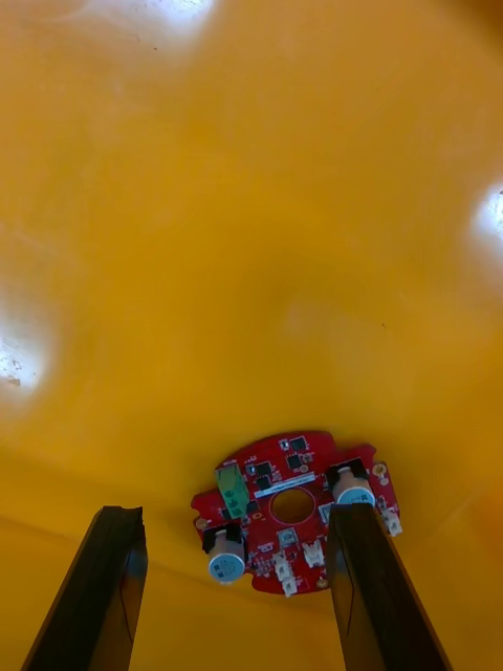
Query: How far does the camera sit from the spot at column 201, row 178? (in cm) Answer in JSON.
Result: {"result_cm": 12.9}
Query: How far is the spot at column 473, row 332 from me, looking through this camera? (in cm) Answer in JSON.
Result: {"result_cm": 16.1}
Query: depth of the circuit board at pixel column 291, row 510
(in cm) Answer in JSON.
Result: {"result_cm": 19.1}
